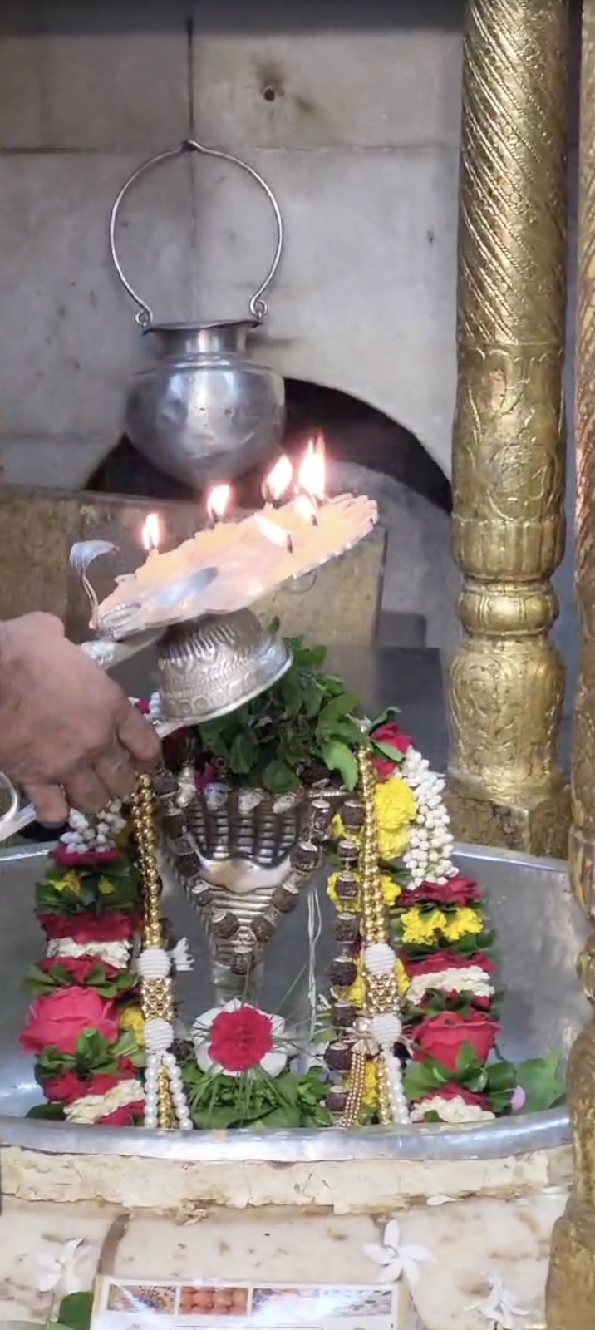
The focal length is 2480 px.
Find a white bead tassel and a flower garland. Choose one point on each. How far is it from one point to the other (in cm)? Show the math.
White bead tassel: at (161, 1047), depth ≈ 159.7 cm
Flower garland: at (244, 1048), depth ≈ 156.7 cm
Gap in the image plane ≈ 5.5 cm
Depth gap = 159.7 - 156.7 = 3.0 cm
Distance = √(gap in the image plane² + depth gap²) = √(5.5² + 3.0²) = 6.3 cm
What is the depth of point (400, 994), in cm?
163.7
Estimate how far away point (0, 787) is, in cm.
138.8
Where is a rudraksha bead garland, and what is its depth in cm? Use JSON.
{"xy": [372, 962], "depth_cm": 160.9}
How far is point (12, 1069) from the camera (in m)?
1.711
